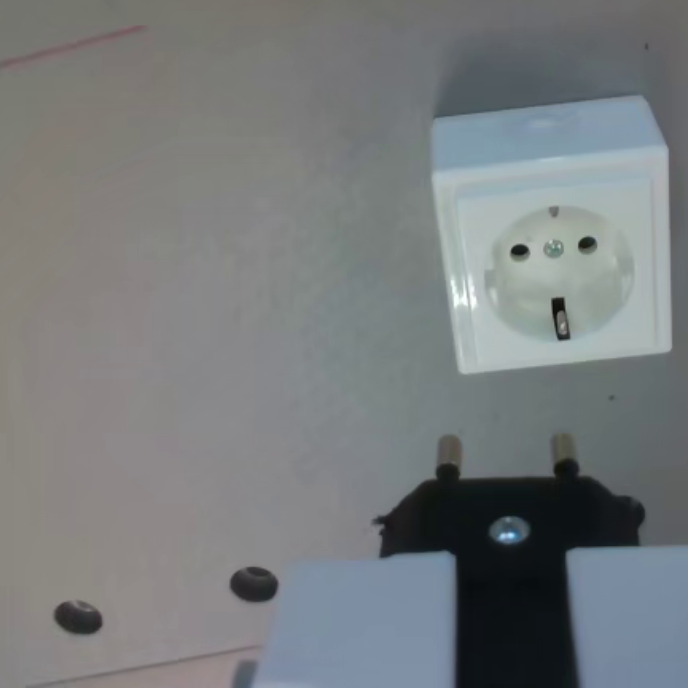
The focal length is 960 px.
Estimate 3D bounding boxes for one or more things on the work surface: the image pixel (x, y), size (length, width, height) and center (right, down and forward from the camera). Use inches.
1. white power socket: [555, 236], [2.4, 2.4, 2.0], [2.3, -1.3, 10.6] in

